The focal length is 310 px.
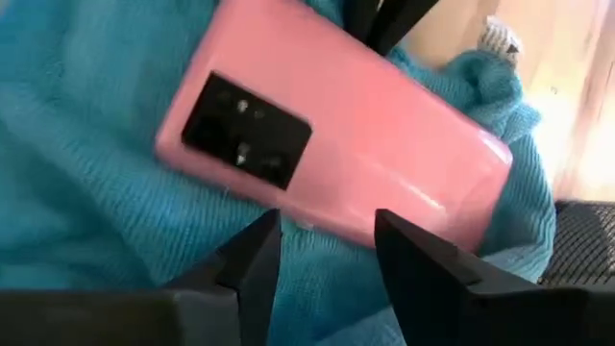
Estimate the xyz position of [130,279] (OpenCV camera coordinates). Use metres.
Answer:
(-0.058, 0.035, 0.102)

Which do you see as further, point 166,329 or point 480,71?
point 480,71

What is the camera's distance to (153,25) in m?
0.11

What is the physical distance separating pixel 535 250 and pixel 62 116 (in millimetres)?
187

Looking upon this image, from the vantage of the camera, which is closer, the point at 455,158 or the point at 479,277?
the point at 479,277

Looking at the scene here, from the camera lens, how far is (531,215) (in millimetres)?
141

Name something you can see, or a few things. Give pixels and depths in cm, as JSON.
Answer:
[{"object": "cloth", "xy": [76, 192], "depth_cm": 9.7}]

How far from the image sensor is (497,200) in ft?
0.48

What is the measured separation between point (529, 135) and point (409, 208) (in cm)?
7.9

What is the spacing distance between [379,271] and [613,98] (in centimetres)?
24.9

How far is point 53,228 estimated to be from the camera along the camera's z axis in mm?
96

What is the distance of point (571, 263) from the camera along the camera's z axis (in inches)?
7.26

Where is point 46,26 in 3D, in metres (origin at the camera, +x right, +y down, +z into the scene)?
(-0.081, -0.046, 0.097)

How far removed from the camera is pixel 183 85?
99 mm

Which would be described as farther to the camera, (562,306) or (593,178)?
(593,178)

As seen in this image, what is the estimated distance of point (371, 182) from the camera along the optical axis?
0.400ft

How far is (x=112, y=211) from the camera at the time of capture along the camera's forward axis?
0.10 m

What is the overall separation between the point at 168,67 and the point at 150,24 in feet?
0.05
